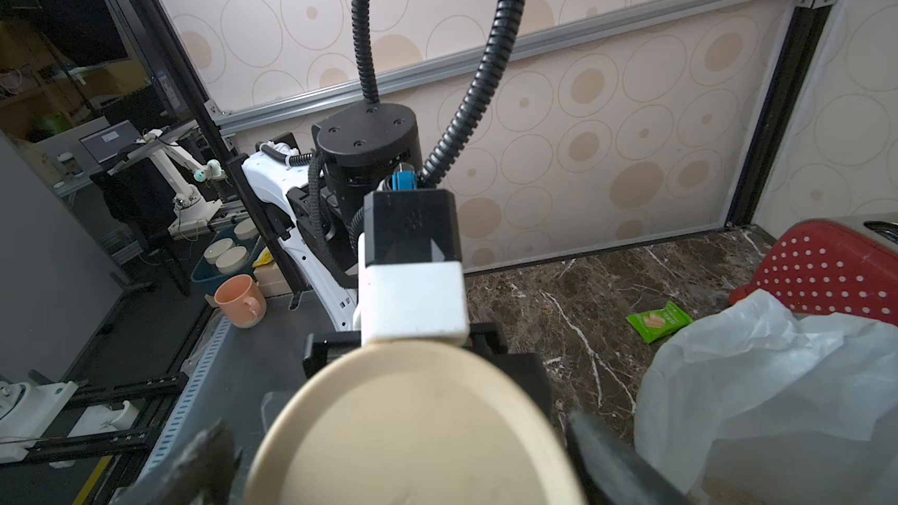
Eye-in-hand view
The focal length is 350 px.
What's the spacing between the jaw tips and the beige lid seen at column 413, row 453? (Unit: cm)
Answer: 1.1
